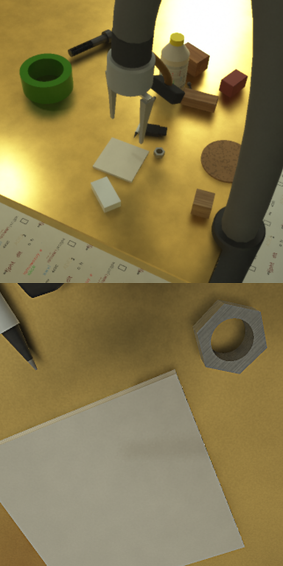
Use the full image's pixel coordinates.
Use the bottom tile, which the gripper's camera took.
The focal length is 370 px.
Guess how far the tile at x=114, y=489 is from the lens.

14.1cm

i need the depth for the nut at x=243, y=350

11.8cm

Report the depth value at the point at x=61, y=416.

13.3cm

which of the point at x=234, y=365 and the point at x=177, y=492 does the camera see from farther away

the point at x=177, y=492

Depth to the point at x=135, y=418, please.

12.9cm

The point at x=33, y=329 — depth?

12.1cm

